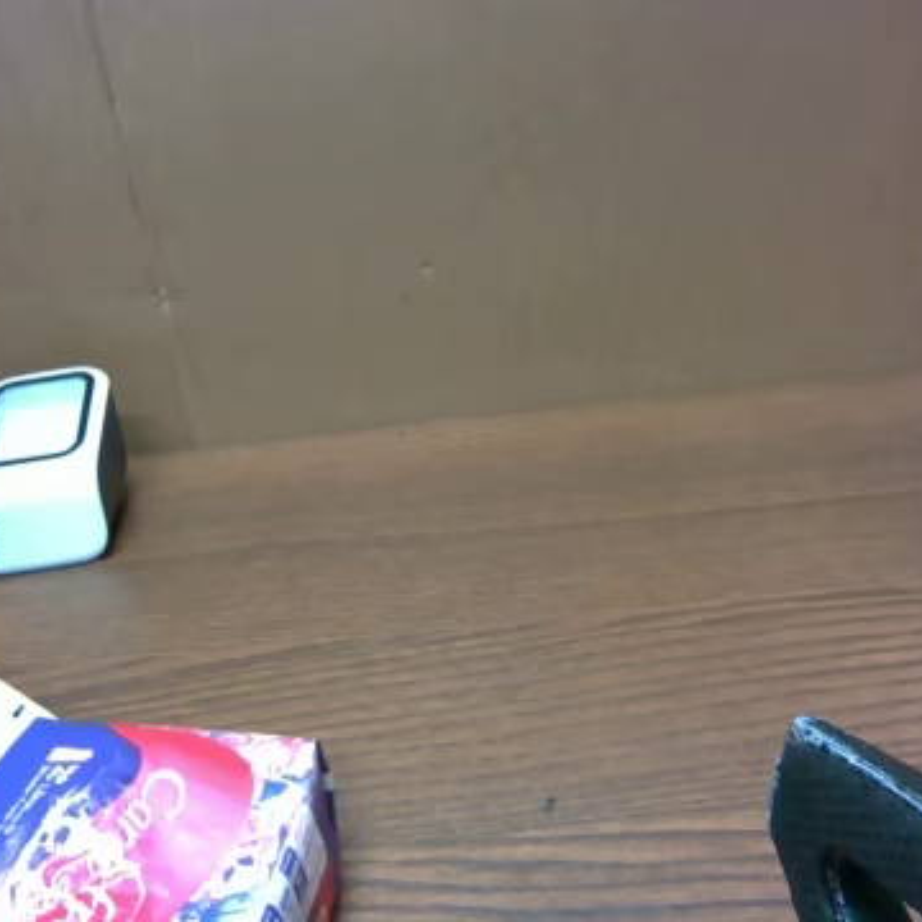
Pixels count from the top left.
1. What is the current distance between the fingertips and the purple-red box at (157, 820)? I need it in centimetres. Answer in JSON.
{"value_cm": 18.6}
